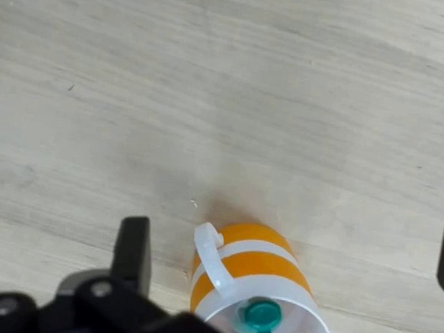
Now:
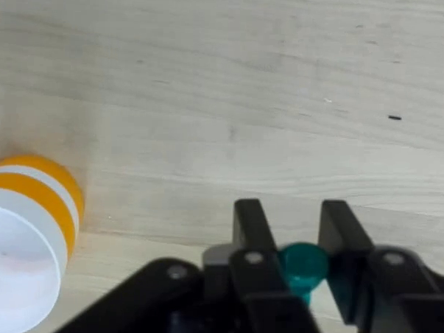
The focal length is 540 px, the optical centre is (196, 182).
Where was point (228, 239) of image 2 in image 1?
[435, 330]
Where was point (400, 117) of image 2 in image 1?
out of view
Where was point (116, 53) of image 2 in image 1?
[400, 156]
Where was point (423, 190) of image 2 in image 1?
out of view
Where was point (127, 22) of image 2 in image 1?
[420, 132]
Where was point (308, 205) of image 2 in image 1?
out of view
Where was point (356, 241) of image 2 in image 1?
on the gripper
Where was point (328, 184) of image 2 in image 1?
out of view
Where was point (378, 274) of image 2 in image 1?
on the gripper
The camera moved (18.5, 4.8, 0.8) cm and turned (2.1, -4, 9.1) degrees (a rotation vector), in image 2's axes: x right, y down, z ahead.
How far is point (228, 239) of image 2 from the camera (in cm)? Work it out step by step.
In image 1: (435, 330)
Lens distortion: small
With the camera's turn undone = (435, 330) rotated by (-2.1, 4, -9.1) degrees = (507, 312)
Disparity in x = 507 - 228 = 279 px
Pixels from centre = 507 - 196 = 311 px
Depth = (focal length · move right - pixels from centre · move ahead) / disparity = (540 · 18.5 - 311 · 0.8) / 279 = (9990 - 248.8) / 279 = 9741.2 / 279 = 34.9 cm
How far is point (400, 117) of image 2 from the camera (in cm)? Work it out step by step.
In image 1: out of view, so can't triangulate
Depth ≈ 32.0 cm
